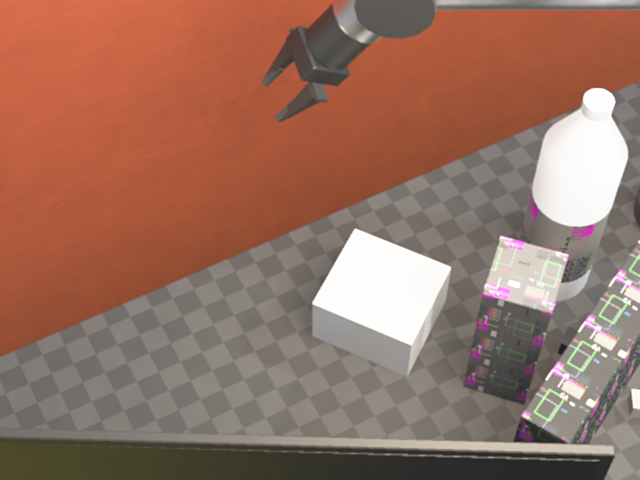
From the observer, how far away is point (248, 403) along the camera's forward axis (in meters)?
1.436

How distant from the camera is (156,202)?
191.3 cm

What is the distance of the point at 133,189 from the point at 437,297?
1.958 feet

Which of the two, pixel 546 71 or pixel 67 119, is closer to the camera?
pixel 67 119

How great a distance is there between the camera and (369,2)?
1.312 meters

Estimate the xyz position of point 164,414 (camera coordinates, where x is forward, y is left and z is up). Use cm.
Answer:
(142.7, 17.2, -19.3)

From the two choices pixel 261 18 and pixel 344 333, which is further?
pixel 261 18

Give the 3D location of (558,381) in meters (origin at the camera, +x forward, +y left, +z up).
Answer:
(1.232, -0.228, -0.135)

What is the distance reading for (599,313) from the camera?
1.274m

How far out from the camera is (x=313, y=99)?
4.675ft

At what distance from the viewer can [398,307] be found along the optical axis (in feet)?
4.661

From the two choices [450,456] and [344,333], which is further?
[344,333]

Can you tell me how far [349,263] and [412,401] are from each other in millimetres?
170

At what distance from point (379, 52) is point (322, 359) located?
60.3 cm

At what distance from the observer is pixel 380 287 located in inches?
56.50

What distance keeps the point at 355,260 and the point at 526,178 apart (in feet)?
0.944

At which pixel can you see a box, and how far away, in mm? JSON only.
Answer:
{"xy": [380, 301], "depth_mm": 1425}

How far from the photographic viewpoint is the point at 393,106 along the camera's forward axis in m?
2.024
